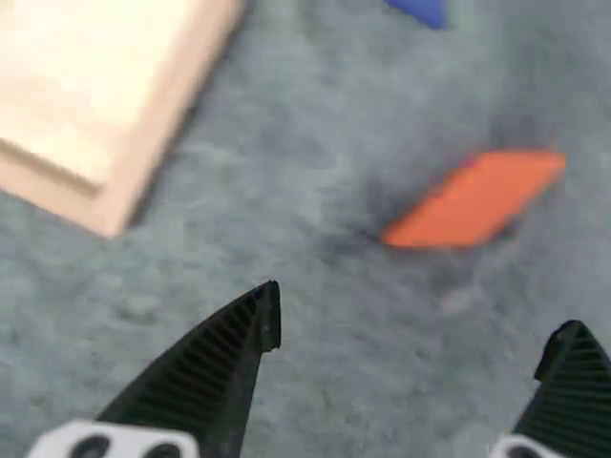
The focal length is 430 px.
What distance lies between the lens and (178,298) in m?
0.169

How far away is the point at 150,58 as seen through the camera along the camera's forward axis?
0.143m

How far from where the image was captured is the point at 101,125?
14.8 centimetres

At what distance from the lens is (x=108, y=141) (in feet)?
0.488

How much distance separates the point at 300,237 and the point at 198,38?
7.8 cm

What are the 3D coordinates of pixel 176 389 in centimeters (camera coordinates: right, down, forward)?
(-2.5, 3.3, 8.6)

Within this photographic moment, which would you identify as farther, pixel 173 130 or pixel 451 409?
pixel 451 409

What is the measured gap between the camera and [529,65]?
0.164 meters

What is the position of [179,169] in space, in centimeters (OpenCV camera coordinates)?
(-4.4, -2.0, 15.8)

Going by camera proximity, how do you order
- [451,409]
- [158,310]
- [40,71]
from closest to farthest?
[40,71] < [158,310] < [451,409]

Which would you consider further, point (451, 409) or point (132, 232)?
point (451, 409)

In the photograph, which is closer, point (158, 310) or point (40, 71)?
point (40, 71)

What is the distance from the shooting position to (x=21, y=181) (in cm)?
14.4

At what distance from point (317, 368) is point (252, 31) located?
134mm

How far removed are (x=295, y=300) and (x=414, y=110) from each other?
87 mm

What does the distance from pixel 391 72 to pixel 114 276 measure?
0.128 meters

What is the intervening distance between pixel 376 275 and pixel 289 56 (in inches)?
3.56

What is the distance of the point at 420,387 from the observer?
0.191 metres

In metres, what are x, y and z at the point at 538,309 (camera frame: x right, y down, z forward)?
(0.103, 0.037, 0.190)

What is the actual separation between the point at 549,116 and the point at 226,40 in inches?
4.95

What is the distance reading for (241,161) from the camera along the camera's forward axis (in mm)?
160

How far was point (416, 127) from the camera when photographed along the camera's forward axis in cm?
16.5

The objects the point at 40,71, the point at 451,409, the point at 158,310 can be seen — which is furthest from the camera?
the point at 451,409
